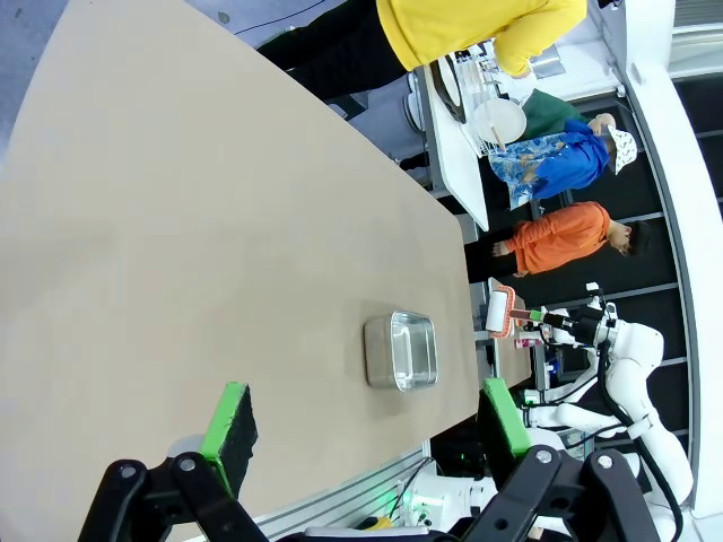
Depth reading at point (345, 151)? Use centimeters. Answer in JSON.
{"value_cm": 68.8}

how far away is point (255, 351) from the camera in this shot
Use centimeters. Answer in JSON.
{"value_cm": 43.3}

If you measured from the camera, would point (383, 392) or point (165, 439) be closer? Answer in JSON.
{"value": "point (165, 439)"}

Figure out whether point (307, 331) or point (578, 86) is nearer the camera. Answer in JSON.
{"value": "point (307, 331)"}

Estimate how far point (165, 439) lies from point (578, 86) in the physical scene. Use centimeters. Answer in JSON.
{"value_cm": 458.1}

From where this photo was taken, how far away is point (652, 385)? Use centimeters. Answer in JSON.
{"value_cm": 324.1}

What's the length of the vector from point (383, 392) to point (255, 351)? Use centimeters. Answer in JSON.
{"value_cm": 29.5}

